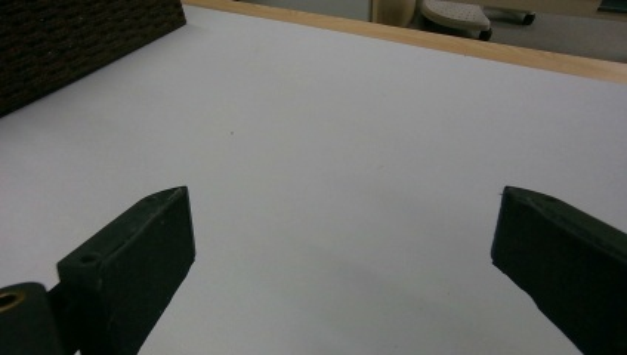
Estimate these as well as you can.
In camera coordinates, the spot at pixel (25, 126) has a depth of 0.343 meters.
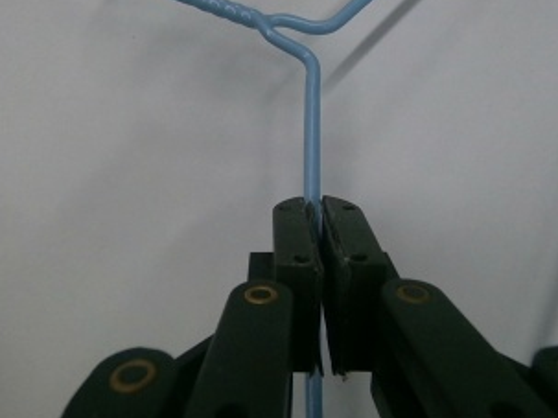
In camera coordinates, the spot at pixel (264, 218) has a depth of 0.132 meters.
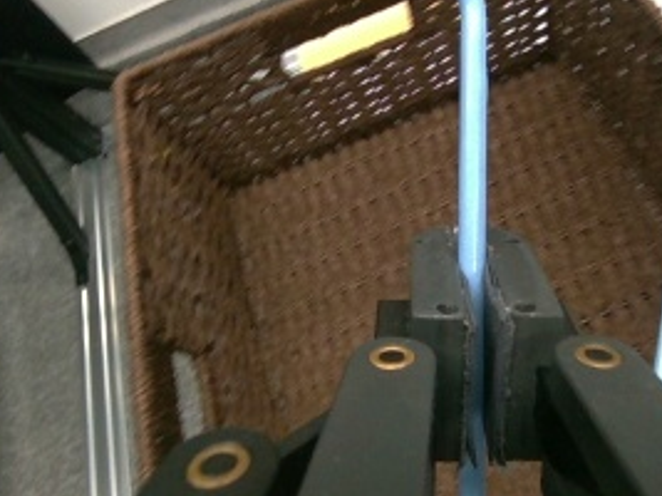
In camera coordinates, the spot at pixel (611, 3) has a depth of 0.250 meters.
